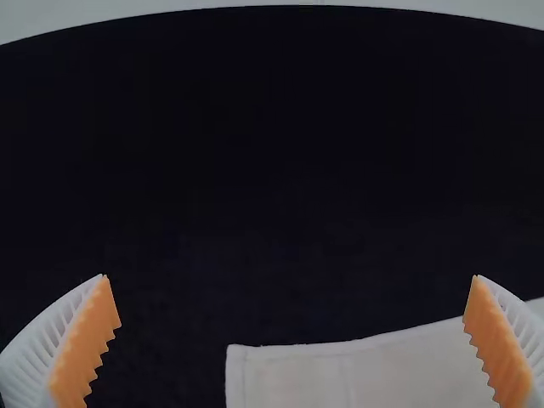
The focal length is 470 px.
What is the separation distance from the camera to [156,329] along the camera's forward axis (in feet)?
1.04

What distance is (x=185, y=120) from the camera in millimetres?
440

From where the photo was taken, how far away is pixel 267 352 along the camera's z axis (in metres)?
0.32

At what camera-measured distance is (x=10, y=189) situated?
0.37 meters

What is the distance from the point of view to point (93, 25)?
536mm

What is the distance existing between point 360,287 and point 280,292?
6.2cm

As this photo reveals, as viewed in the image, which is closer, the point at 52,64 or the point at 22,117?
the point at 22,117

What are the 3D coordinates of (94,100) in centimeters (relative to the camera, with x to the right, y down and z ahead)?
(-21.7, -12.0, 44.7)

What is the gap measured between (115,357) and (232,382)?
8.7 centimetres

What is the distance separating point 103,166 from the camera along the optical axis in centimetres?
39.7

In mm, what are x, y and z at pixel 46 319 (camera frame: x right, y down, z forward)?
(-61, 26, 96)

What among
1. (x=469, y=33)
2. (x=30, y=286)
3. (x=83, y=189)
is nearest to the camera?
(x=30, y=286)

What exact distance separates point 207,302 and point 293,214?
4.11 inches

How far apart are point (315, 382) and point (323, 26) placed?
441 millimetres

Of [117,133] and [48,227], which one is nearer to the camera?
[48,227]

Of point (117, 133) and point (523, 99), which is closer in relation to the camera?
point (117, 133)

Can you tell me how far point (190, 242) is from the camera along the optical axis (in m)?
0.36

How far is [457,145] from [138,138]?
1.054 ft

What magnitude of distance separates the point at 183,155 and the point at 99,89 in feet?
0.49

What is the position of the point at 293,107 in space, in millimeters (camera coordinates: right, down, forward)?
(-3, -106, 464)

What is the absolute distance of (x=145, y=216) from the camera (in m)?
0.37

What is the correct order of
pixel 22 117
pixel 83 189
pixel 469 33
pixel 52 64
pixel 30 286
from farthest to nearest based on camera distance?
pixel 469 33, pixel 52 64, pixel 22 117, pixel 83 189, pixel 30 286

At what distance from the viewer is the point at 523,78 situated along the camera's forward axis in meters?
0.56
